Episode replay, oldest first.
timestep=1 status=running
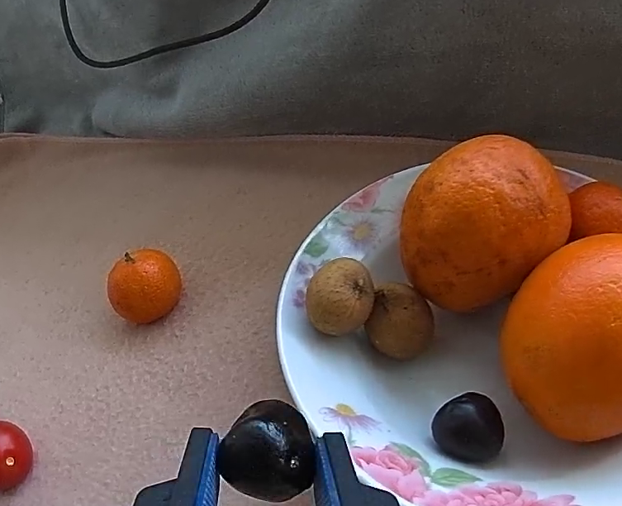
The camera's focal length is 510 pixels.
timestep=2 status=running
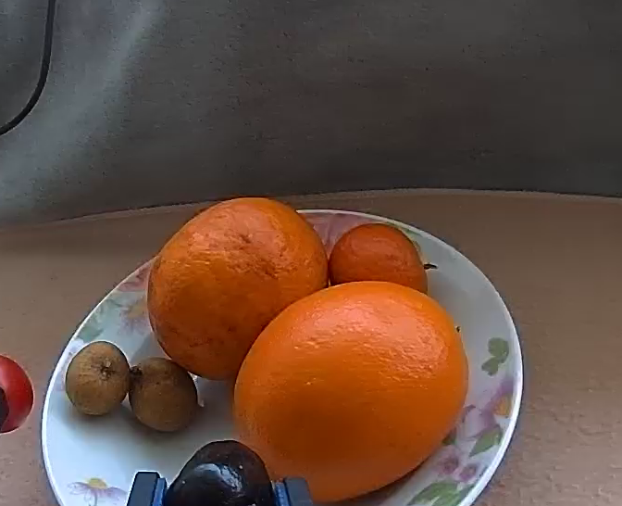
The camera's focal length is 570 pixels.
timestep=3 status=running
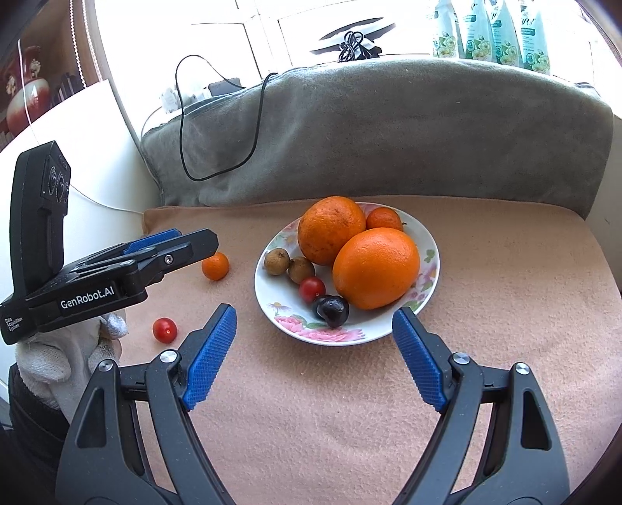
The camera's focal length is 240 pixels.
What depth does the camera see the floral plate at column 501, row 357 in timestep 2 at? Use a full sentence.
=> As far as I can tell, the floral plate at column 501, row 357 in timestep 2 is 0.187 m from the camera.
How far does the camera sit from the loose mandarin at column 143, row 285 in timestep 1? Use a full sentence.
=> As far as I can tell, the loose mandarin at column 143, row 285 in timestep 1 is 0.227 m from the camera.
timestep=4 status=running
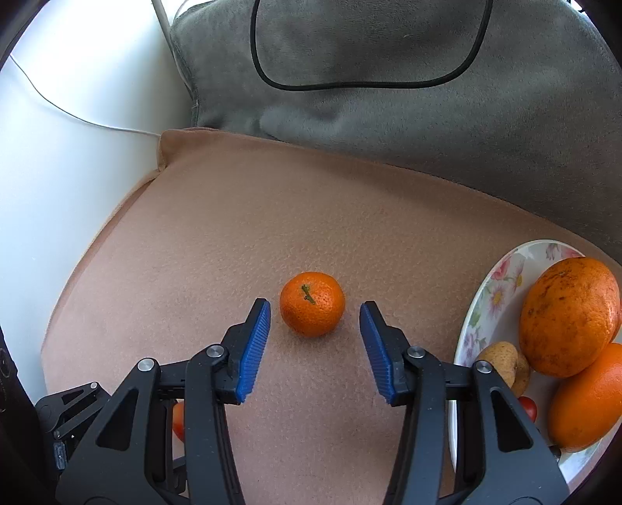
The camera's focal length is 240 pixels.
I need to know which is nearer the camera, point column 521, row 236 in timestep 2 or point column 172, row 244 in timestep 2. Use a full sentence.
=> Comparing point column 521, row 236 in timestep 2 and point column 172, row 244 in timestep 2, the smaller distance from the camera belongs to point column 172, row 244 in timestep 2.
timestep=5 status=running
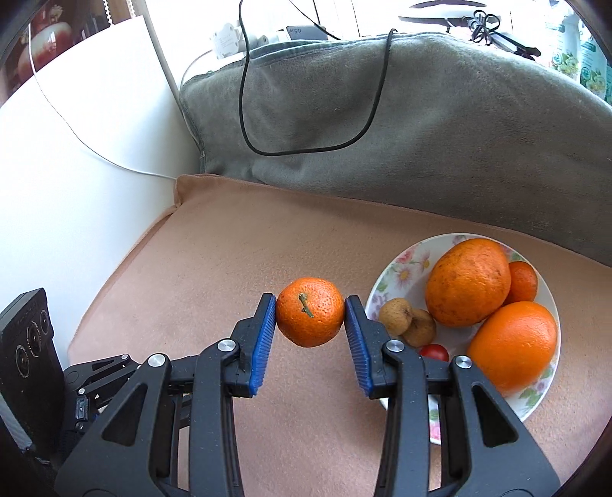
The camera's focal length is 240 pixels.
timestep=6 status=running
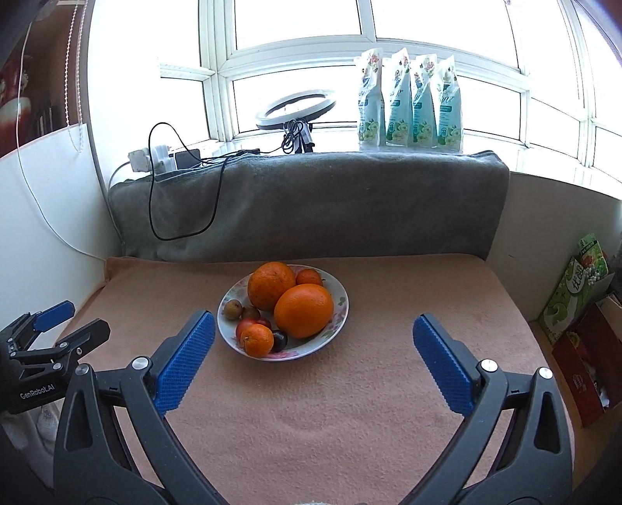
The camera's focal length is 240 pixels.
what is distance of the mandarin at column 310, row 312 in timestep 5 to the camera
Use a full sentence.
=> The distance from the camera to the mandarin at column 310, row 312 in timestep 5 is 0.107 m.
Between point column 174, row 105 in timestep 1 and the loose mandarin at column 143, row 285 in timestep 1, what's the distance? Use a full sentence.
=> Taking depth into account, point column 174, row 105 in timestep 1 and the loose mandarin at column 143, row 285 in timestep 1 are 0.150 m apart.
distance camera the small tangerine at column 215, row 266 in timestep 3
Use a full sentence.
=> Looking through the camera, the small tangerine at column 215, row 266 in timestep 3 is about 0.280 m away.
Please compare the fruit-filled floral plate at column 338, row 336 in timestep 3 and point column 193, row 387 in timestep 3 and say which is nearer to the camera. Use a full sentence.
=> Looking at the fruit-filled floral plate at column 338, row 336 in timestep 3 and point column 193, row 387 in timestep 3, what sits nearer the lens is point column 193, row 387 in timestep 3.
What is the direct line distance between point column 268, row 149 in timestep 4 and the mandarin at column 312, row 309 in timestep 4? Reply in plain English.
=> Straight-line distance, point column 268, row 149 in timestep 4 to the mandarin at column 312, row 309 in timestep 4: 0.191 m.
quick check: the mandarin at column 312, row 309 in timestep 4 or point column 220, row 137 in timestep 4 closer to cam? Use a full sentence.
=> Weighing the mandarin at column 312, row 309 in timestep 4 against point column 220, row 137 in timestep 4 for camera distance, the nearer is the mandarin at column 312, row 309 in timestep 4.
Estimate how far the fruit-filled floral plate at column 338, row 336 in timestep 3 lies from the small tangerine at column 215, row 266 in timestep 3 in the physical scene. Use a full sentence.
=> The distance separating the small tangerine at column 215, row 266 in timestep 3 and the fruit-filled floral plate at column 338, row 336 in timestep 3 is roughly 0.183 m.
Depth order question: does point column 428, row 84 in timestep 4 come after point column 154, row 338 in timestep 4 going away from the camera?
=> nope
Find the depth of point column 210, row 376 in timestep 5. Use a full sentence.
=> Relative to the camera, point column 210, row 376 in timestep 5 sits at a depth of 0.060 m.
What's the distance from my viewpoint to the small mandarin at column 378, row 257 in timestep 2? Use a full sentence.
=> The range from the camera to the small mandarin at column 378, row 257 in timestep 2 is 0.207 m.
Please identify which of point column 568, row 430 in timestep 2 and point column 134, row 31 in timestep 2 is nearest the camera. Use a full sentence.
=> Looking at point column 568, row 430 in timestep 2 and point column 134, row 31 in timestep 2, the camera sits closer to point column 568, row 430 in timestep 2.
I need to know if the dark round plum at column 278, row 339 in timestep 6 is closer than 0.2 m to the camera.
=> nope
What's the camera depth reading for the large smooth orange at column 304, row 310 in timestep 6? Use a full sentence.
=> The large smooth orange at column 304, row 310 in timestep 6 is at a depth of 0.266 m.
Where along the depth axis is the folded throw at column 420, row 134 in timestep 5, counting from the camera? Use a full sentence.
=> The folded throw at column 420, row 134 in timestep 5 is at a depth of 0.166 m.
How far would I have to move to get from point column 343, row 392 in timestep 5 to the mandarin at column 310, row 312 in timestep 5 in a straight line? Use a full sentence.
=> The vector from point column 343, row 392 in timestep 5 to the mandarin at column 310, row 312 in timestep 5 has a length of 0.098 m.
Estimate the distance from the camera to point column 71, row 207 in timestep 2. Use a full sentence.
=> Point column 71, row 207 in timestep 2 appears at a camera distance of 0.322 m.
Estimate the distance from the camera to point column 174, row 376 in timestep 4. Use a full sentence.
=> The distance from the camera to point column 174, row 376 in timestep 4 is 0.063 m.
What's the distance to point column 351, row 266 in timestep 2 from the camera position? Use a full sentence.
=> From where the picture was taken, point column 351, row 266 in timestep 2 is about 0.208 m away.
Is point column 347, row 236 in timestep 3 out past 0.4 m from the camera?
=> nope
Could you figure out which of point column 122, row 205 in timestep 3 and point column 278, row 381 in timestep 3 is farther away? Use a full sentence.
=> Between point column 122, row 205 in timestep 3 and point column 278, row 381 in timestep 3, the object deeper in the scene is point column 122, row 205 in timestep 3.
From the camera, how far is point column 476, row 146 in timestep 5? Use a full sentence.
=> The picture puts point column 476, row 146 in timestep 5 at a depth of 0.143 m.
